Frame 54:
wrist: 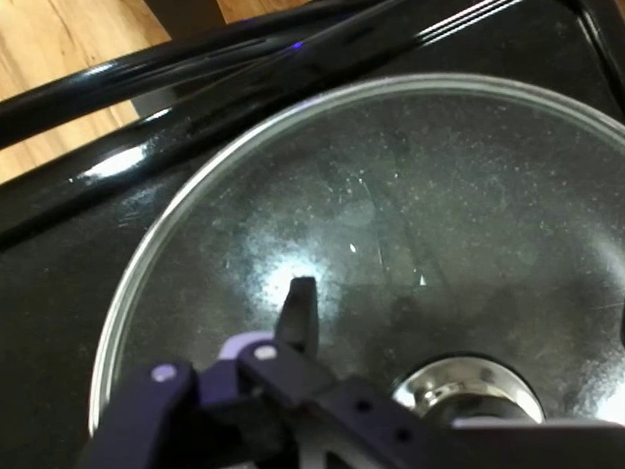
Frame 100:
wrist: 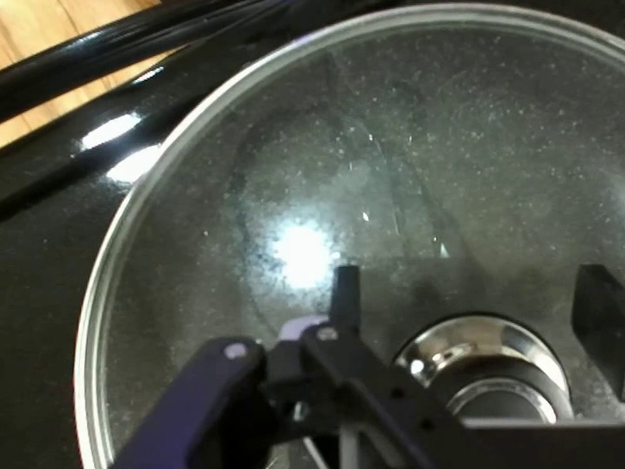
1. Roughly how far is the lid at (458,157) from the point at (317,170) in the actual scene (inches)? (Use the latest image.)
Approximately 2.4 inches.
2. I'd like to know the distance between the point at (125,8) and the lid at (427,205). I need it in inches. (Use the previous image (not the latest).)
Just about 45.9 inches.
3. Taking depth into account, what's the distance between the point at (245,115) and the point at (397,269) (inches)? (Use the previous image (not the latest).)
Estimated: 4.2 inches.
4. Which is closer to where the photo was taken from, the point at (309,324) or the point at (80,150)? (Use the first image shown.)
That's the point at (309,324).
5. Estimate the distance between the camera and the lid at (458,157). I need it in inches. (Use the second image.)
It's about 9.6 inches away.
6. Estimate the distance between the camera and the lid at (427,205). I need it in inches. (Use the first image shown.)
Around 10.2 inches.
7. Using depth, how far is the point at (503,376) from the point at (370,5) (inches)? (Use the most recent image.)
I get 7.2 inches.
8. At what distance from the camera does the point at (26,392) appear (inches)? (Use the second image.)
The point at (26,392) sits about 11.0 inches away.
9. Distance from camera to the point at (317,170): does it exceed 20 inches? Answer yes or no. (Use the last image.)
No.
